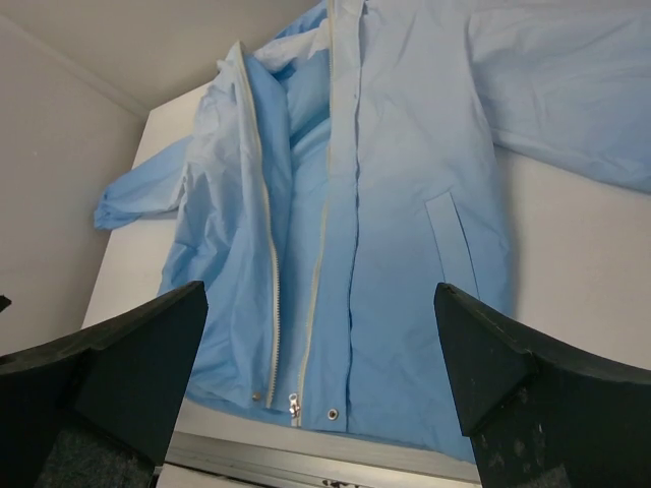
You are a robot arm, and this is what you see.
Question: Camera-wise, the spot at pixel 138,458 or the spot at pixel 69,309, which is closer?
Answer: Closer: the spot at pixel 138,458

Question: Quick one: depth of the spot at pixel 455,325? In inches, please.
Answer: Looks like 4.9 inches.

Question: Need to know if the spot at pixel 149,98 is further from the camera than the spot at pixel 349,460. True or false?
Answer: True

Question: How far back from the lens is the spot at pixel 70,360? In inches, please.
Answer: Its depth is about 3.0 inches.

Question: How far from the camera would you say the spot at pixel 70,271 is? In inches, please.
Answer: It's roughly 32.9 inches from the lens.

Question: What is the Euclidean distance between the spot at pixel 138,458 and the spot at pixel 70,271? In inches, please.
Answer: Somewhere around 35.2 inches.

